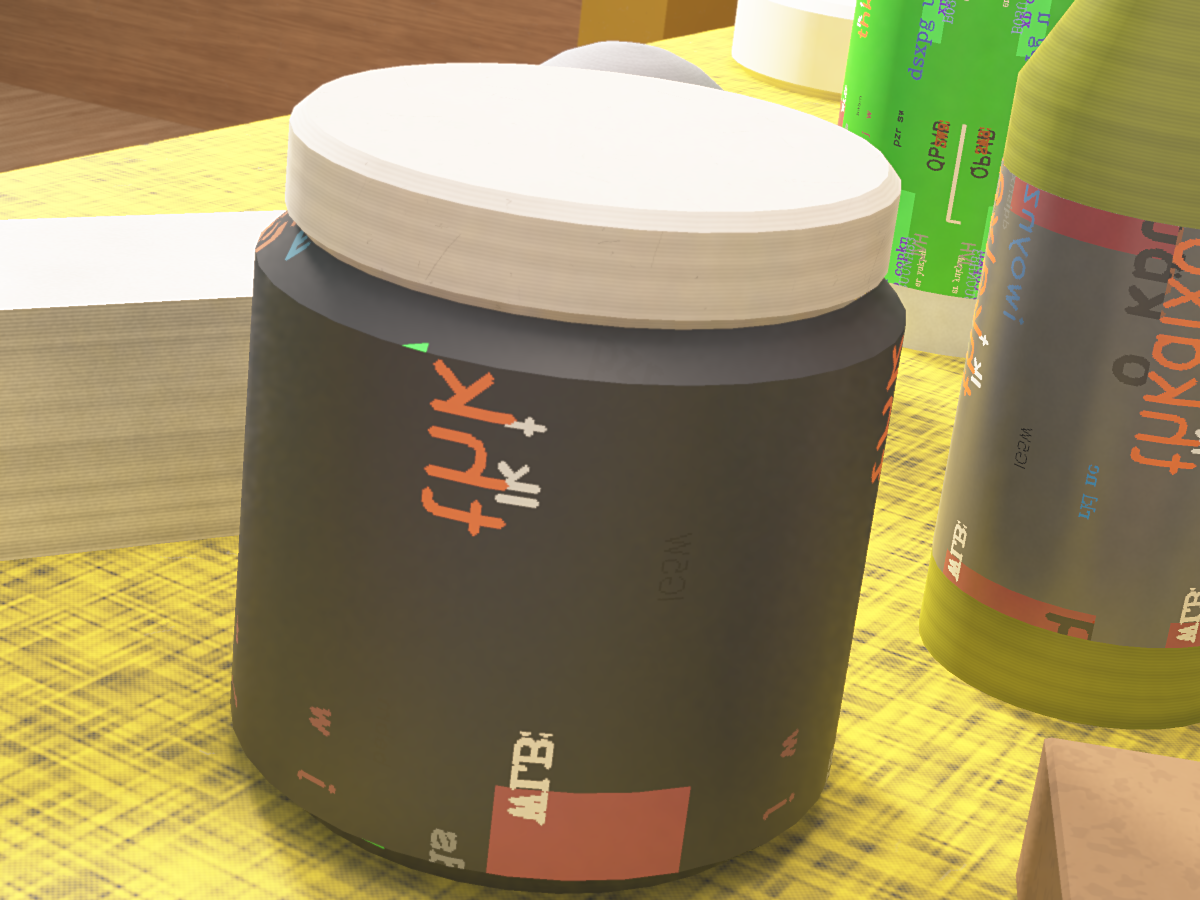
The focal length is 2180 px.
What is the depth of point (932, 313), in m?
0.528
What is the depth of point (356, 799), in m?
0.287
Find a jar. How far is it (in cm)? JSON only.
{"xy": [560, 468], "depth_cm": 26.3}
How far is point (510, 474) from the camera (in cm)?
26.4
